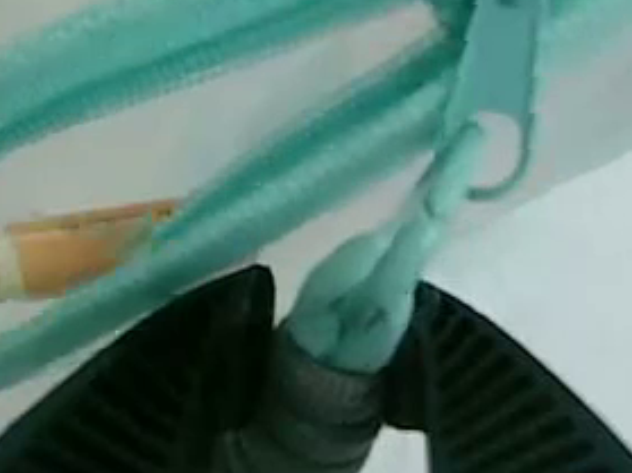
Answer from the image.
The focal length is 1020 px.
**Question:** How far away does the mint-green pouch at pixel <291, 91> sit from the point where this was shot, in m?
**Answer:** About 0.320m.

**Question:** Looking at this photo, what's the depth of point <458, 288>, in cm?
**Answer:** Somewhere near 32.6cm.

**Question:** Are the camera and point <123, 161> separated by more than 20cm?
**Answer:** Yes.

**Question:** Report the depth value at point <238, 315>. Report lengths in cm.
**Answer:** Its depth is about 12.6cm.

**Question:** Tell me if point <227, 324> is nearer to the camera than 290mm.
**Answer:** Yes.

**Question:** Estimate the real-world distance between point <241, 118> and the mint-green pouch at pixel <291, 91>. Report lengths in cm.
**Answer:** Around 1.8cm.

